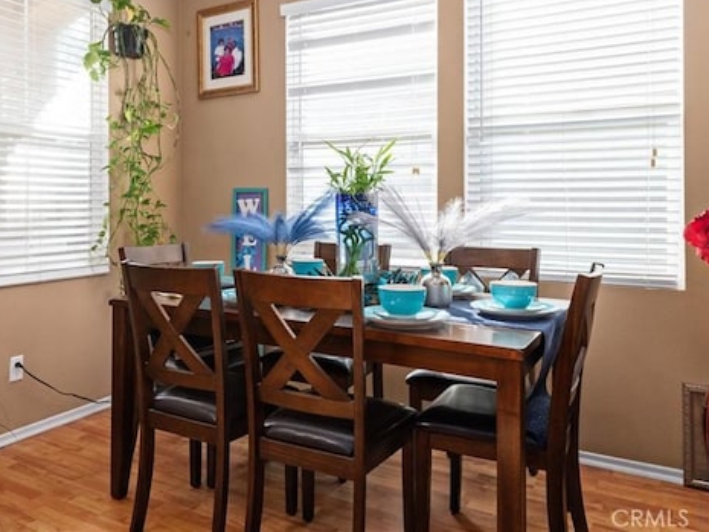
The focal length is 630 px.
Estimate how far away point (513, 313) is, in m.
1.968
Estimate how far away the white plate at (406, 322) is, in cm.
184.1
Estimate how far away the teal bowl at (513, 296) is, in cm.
200.6
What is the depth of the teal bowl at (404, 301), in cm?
187.1
